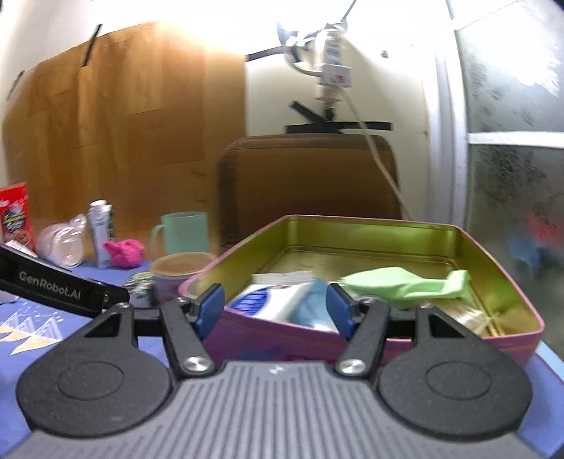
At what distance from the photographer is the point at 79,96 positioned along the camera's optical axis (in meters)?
0.444

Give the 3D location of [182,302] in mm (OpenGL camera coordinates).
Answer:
(-35, -29, -93)

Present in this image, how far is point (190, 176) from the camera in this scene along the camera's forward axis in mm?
510

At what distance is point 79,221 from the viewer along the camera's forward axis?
484 millimetres

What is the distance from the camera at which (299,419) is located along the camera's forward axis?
0.040 metres

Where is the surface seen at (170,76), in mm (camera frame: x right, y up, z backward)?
(-214, 310, -453)

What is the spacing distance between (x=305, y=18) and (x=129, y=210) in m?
0.576

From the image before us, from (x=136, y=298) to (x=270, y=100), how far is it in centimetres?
42.3

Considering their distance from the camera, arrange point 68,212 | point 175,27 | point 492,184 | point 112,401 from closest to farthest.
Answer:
point 112,401 → point 492,184 → point 175,27 → point 68,212

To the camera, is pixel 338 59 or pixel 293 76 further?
pixel 293 76

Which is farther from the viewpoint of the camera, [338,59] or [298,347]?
[338,59]

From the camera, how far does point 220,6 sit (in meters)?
0.419

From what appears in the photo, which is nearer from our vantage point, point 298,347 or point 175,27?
point 298,347

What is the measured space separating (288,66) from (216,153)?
232 millimetres

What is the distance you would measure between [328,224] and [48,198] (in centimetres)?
69.3

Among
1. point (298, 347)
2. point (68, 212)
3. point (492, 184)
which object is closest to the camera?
point (298, 347)

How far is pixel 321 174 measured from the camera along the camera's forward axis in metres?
0.486

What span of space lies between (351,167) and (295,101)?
0.172 m

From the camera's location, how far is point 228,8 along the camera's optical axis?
42.2cm

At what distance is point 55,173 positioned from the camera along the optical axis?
487 mm

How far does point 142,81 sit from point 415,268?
2.074 ft

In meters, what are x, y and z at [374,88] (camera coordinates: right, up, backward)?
(0.216, 0.296, -0.481)

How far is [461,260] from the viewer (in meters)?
0.322
